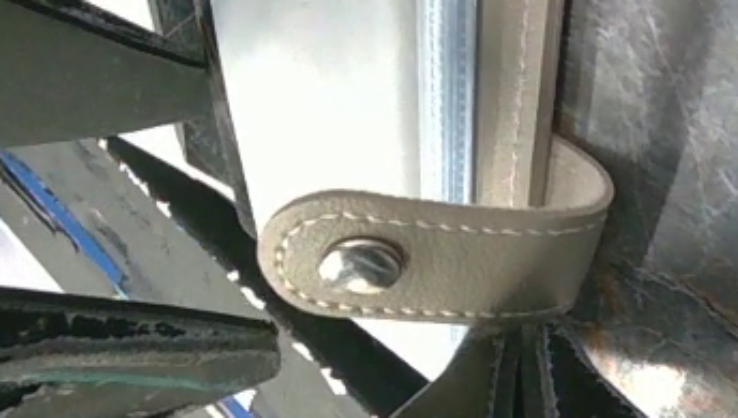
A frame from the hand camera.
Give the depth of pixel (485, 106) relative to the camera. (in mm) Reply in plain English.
About 127 millimetres from the camera.
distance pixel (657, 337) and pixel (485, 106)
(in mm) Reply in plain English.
My estimate is 42 millimetres.
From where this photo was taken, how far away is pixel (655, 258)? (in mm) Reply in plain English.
That's 123 millimetres.
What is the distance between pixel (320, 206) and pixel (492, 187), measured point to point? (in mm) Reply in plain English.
About 34 millimetres apart.
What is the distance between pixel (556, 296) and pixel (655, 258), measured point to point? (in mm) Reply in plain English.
15 millimetres
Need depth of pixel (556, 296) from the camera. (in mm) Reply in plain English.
That's 121 millimetres.
